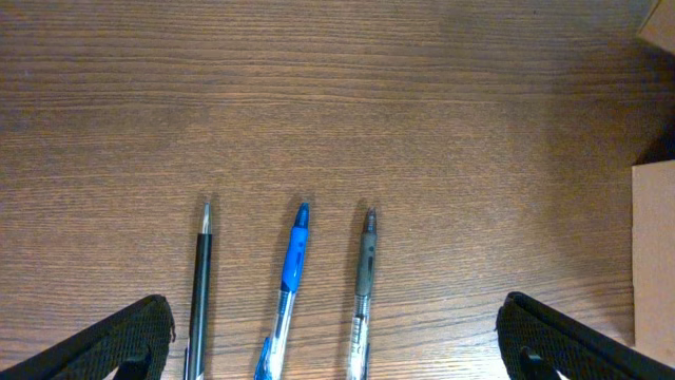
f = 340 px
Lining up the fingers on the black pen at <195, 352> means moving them 88 millimetres to the left and 111 millimetres down.
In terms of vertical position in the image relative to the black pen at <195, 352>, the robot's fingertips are further up.
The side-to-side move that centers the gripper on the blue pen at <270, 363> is 42 millimetres to the left.
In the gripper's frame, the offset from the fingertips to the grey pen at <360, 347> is 15 millimetres to the right, 116 millimetres down and 83 millimetres forward.
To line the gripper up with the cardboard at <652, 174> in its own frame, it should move 221 millimetres to the right and 22 millimetres down.
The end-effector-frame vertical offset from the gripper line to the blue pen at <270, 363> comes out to 121 millimetres down.
